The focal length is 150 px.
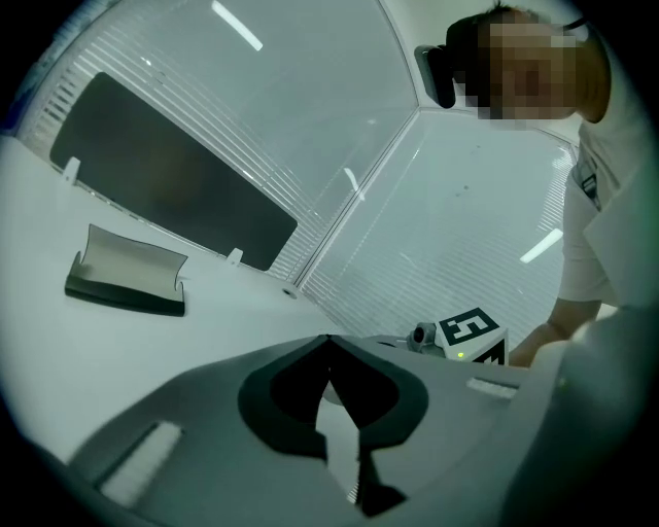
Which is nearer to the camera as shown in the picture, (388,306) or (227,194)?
(227,194)

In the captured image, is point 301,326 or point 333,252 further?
point 333,252

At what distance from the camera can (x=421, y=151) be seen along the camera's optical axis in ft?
2.394

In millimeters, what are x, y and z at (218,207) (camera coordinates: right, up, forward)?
(-322, 155, 381)

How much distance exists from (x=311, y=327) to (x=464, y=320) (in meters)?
0.373

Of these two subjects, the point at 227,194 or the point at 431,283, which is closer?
the point at 227,194

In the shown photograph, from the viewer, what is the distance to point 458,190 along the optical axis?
0.556m

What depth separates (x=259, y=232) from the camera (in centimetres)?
50.9

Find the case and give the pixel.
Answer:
(129, 273)

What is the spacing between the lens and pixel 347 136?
61.4 cm

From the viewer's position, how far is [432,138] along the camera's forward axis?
0.720 meters

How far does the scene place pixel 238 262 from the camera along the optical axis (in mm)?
492

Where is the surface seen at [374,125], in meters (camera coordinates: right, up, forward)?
(0.241, 0.749, 0.679)

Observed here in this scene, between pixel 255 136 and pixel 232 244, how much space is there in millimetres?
361

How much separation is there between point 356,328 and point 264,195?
60.2 centimetres

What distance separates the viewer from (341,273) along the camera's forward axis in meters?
0.727

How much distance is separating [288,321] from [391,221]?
23.79 inches

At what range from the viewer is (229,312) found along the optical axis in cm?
25.6
